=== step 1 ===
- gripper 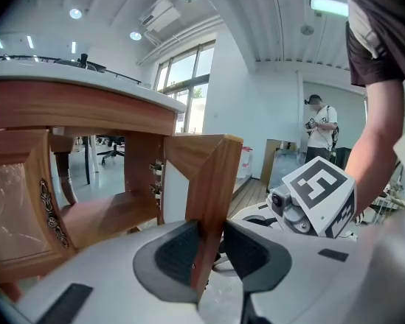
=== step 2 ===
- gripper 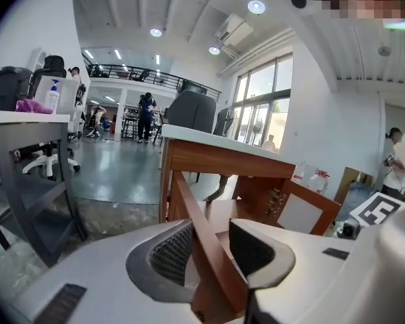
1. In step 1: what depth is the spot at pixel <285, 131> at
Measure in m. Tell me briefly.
1.97 m.
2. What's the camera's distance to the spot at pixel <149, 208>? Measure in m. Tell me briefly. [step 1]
Looks like 0.37 m.
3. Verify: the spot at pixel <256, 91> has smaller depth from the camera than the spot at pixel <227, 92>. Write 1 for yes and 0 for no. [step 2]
1
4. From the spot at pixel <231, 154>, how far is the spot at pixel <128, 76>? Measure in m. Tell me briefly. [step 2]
I get 7.39 m.
